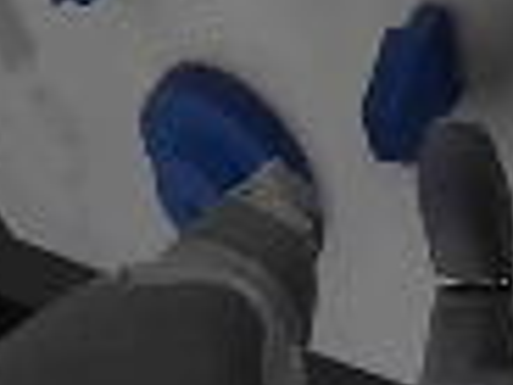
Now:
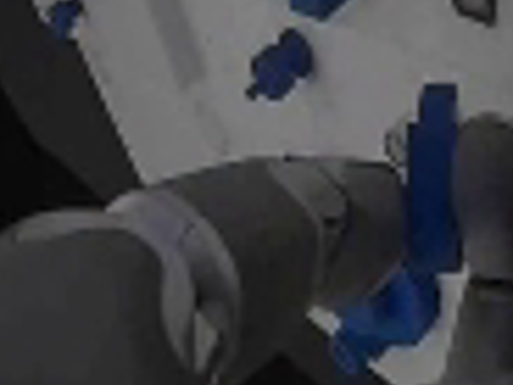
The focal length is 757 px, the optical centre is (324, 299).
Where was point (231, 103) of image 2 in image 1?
[63, 66]
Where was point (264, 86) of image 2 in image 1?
out of view
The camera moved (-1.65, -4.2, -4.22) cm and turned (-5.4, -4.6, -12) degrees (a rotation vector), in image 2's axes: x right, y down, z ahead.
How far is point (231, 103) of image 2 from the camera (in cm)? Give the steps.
Match in image 1: (63, 66)
Lens distortion: too large to triangulate
Depth ≈ 28.9 cm
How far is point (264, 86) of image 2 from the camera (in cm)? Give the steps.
Match in image 1: out of view, so can't triangulate
Depth ≈ 22.5 cm
